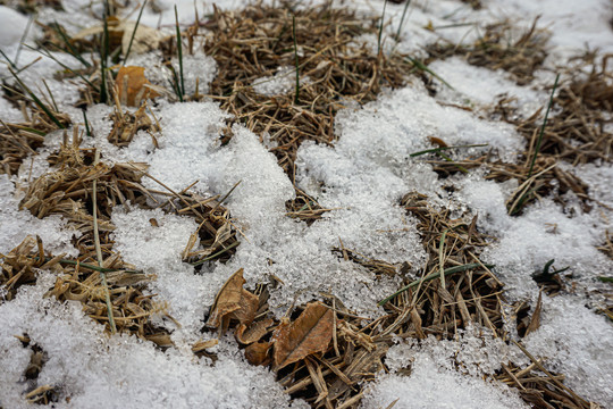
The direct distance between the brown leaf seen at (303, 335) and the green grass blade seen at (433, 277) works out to 8cm.
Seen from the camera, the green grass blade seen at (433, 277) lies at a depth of 24cm.
